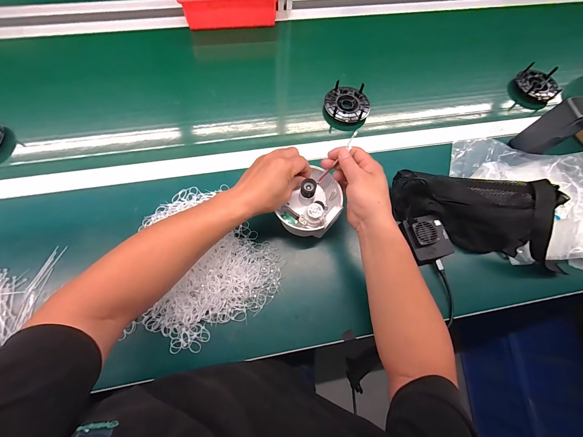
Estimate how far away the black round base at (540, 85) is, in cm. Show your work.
Endpoints: (515, 84), (558, 85)
Physical size ~ 10.4 cm
Apparent size = sqrt((558 - 515)**2 + (85 - 84)**2) = 43 px
Focal length ~ 250 px
Depth = focal length * physical size / apparent size = 250 * 10.4 / 43 = 60.5 cm
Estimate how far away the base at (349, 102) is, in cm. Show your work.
Endpoints: (323, 103), (370, 103)
Physical size ~ 10.5 cm
Apparent size = 370 - 323 = 47 px
Depth = focal length * physical size / apparent size = 250 * 10.5 / 47 = 55.9 cm
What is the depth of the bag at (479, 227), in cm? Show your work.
Endpoints: (390, 188), (568, 200)
Physical size ~ 31.8 cm
Apparent size = sqrt((568 - 390)**2 + (200 - 188)**2) = 178 px
Depth = focal length * physical size / apparent size = 250 * 31.8 / 178 = 44.7 cm
